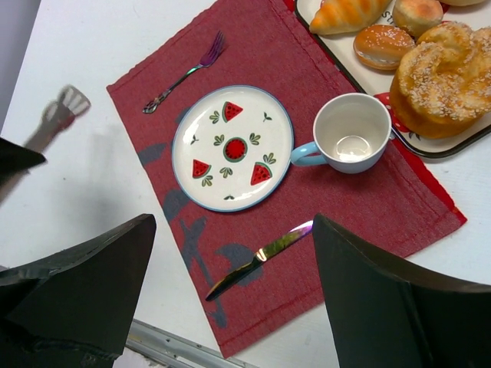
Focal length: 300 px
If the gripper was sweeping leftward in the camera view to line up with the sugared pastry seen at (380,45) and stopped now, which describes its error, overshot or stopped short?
overshot

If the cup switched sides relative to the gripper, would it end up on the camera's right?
no

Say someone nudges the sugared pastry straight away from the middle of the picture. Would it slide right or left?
right

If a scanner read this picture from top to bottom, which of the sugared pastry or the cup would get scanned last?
the cup

